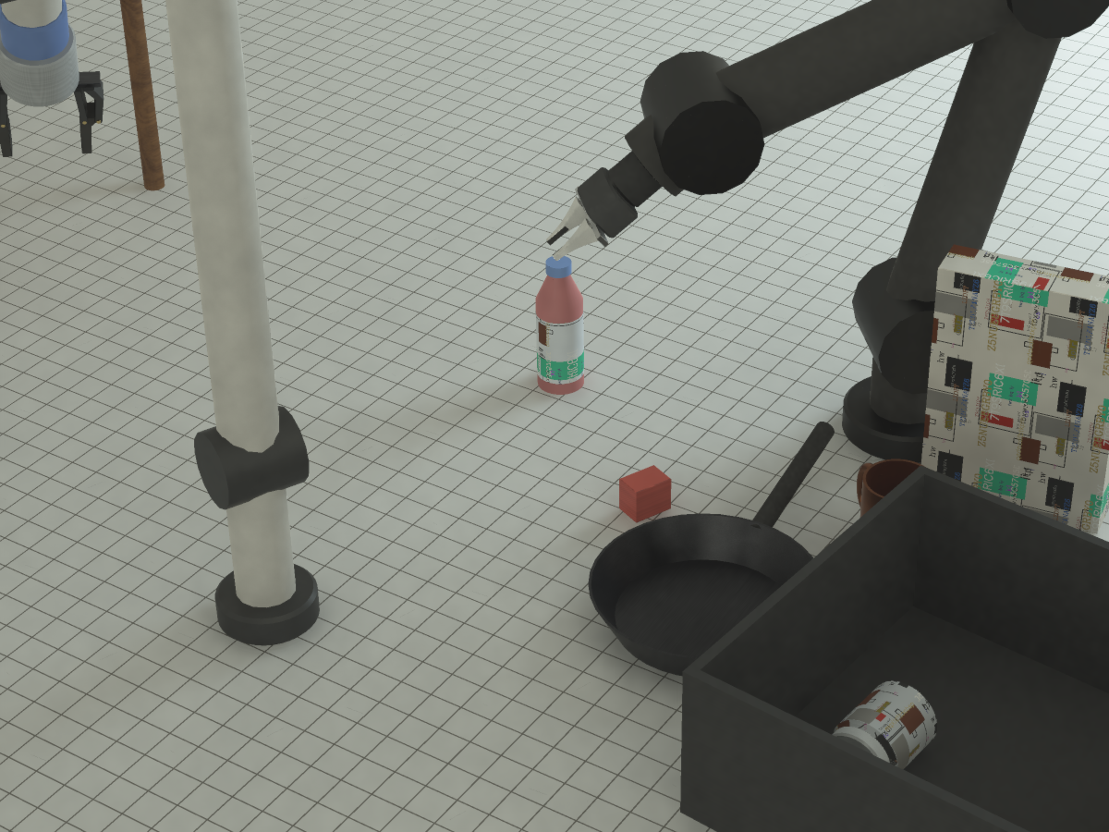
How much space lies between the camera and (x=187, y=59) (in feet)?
6.656

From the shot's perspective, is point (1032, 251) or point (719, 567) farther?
point (1032, 251)

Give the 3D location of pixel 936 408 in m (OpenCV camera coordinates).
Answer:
(0.411, -0.008, 2.506)

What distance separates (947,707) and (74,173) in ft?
5.094

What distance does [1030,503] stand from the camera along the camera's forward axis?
8.257 ft

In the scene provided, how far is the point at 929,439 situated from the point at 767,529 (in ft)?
0.732

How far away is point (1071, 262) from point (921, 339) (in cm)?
52.8

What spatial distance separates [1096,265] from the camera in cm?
297.1

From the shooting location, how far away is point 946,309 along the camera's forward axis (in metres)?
2.435

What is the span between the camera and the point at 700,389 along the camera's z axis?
2749mm

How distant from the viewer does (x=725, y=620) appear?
7.820 feet

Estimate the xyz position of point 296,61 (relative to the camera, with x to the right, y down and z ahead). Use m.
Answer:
(-0.390, -0.535, 3.516)

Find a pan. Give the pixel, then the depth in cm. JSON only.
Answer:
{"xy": [698, 572], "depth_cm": 245.1}

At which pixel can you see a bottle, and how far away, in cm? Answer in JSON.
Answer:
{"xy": [559, 330], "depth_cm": 269.5}

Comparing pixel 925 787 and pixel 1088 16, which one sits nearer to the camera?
pixel 925 787

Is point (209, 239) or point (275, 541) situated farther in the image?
point (275, 541)

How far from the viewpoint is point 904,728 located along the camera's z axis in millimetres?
2153

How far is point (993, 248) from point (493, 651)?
1.018 m

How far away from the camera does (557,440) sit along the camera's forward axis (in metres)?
2.666
